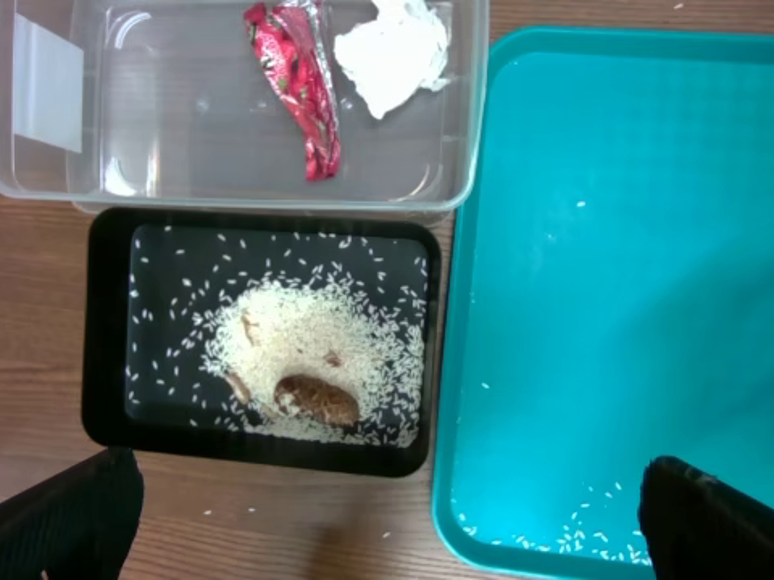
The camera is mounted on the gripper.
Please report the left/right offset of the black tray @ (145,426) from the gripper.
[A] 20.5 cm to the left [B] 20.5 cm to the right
[A] 20.5 cm to the left

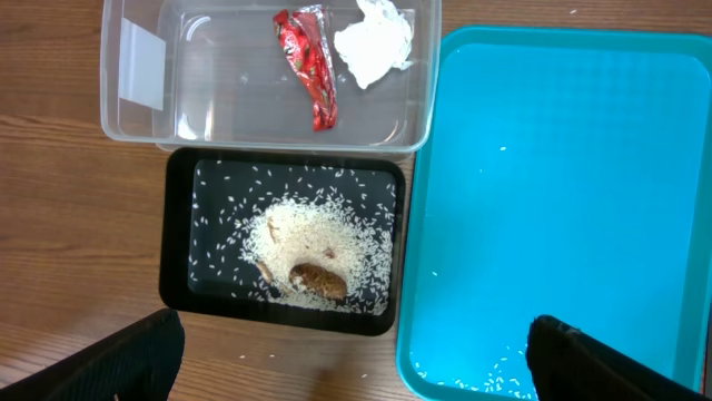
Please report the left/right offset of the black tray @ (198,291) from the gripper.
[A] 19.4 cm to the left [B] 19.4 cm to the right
[A] 19.4 cm to the left

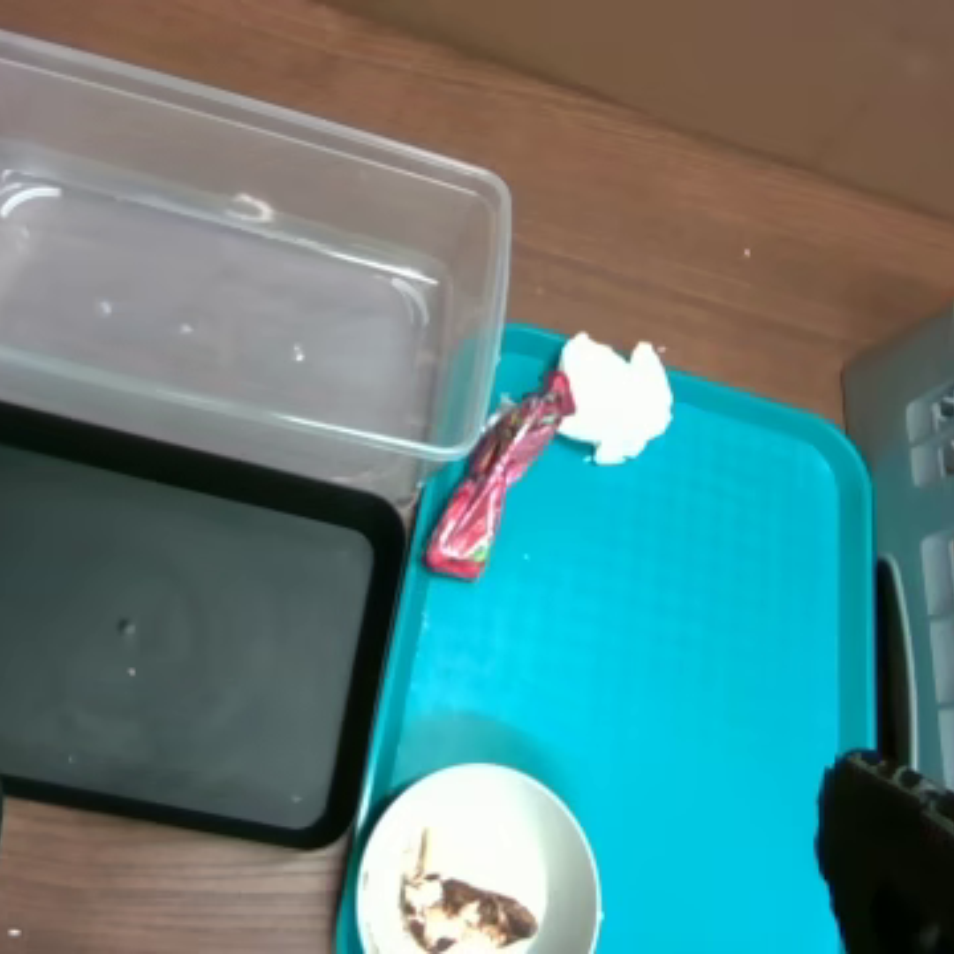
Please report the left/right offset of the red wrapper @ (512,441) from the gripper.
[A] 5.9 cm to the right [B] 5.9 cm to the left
[A] 5.9 cm to the right

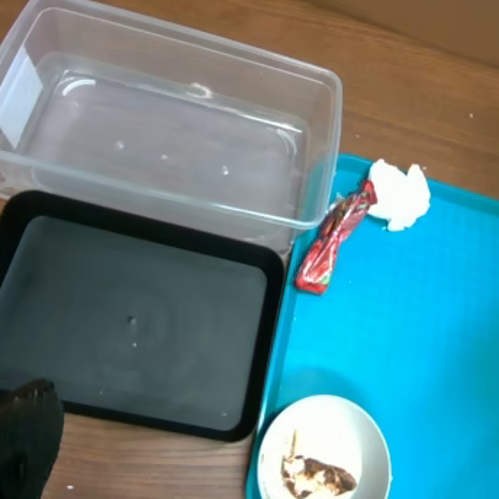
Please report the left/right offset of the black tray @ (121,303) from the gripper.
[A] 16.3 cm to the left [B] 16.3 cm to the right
[A] 16.3 cm to the left

